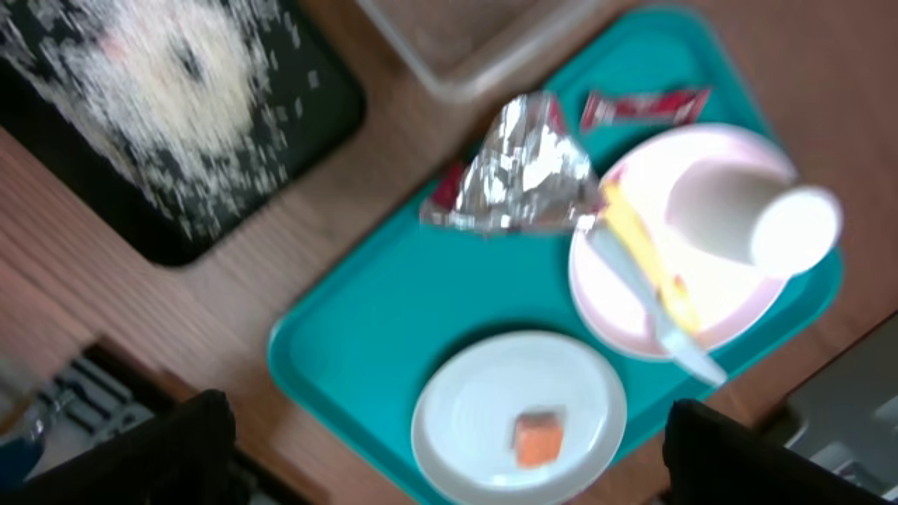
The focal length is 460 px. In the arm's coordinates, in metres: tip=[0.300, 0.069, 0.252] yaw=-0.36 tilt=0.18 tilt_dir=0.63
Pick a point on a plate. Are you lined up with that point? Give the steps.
Plate: pixel (531, 371)
Where the gripper would land: (415, 197)
Error right in the picture ≈ 0.097 m
Error up in the picture ≈ -0.152 m
Picture right, in the arm's axes = (cos(yaw), sin(yaw)) = (cos(-0.36), sin(-0.36)) = (0.936, -0.352)
Picture up, in the arm's axes = (-sin(yaw), cos(yaw)) = (0.352, 0.936)
Move = error right × picture right + error up × picture up = 0.097 × (0.936, -0.352) + (-0.152) × (0.352, 0.936) = (0.037, -0.176) m
Goal = tip + move = (0.300, 0.069) + (0.037, -0.176) = (0.337, -0.107) m
Distance to move = √(0.037² + (-0.176)²) = 0.180 m
Lined up (within 0.02 m)? 0.180 ≥ 0.02, so no
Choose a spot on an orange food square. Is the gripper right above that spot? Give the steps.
Orange food square: pixel (538, 428)
Where the gripper would land: (415, 197)
Error right in the picture ≈ 0.101 m
Error up in the picture ≈ -0.196 m
Picture right, in the arm's axes = (cos(yaw), sin(yaw)) = (cos(-0.36), sin(-0.36)) = (0.936, -0.352)
Picture up, in the arm's axes = (-sin(yaw), cos(yaw)) = (0.352, 0.936)
Move = error right × picture right + error up × picture up = 0.101 × (0.936, -0.352) + (-0.196) × (0.352, 0.936) = (0.026, -0.219) m
Goal = tip + move = (0.300, 0.069) + (0.026, -0.219) = (0.326, -0.150) m
Distance to move = √(0.026² + (-0.219)²) = 0.221 m
Lined up (within 0.02 m)? 0.221 ≥ 0.02, so no
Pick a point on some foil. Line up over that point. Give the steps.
Foil: pixel (525, 190)
Where the gripper would land: (415, 197)
Error right in the picture ≈ 0.075 m
Error up in the picture ≈ 0.009 m
Picture right, in the arm's axes = (cos(yaw), sin(yaw)) = (cos(-0.36), sin(-0.36)) = (0.936, -0.352)
Picture up, in the arm's axes = (-sin(yaw), cos(yaw)) = (0.352, 0.936)
Move = error right × picture right + error up × picture up = 0.075 × (0.936, -0.352) + 0.009 × (0.352, 0.936) = (0.073, -0.018) m
Goal = tip + move = (0.300, 0.069) + (0.073, -0.018) = (0.373, 0.051) m
Distance to move = √(0.073² + (-0.018)²) = 0.075 m
Lined up already (within 0.02 m)? 0.075 ≥ 0.02, so no
